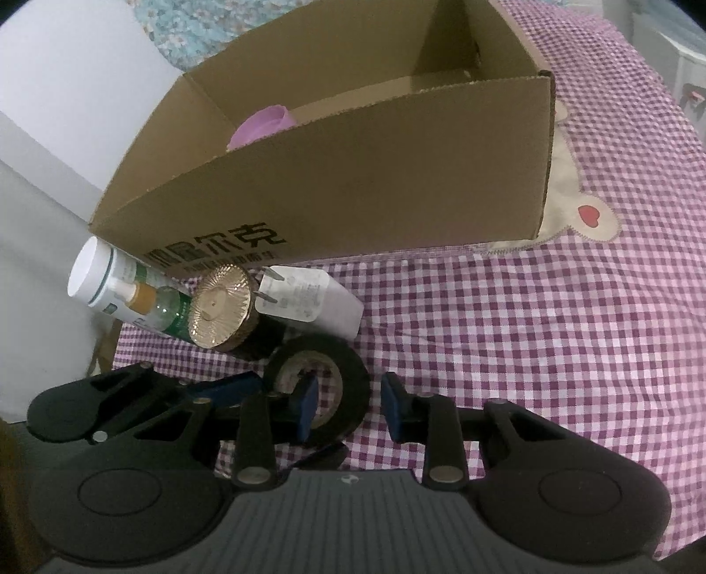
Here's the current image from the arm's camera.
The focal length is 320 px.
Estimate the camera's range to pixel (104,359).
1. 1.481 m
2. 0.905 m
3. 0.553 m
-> 2
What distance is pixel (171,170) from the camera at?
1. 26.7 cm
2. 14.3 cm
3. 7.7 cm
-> 1
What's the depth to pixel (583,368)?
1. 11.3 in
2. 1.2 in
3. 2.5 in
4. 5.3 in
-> 4
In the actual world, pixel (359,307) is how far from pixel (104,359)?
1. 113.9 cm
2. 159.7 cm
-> 1
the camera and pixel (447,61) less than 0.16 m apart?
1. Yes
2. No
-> 2
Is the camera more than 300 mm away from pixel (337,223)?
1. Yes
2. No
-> 2
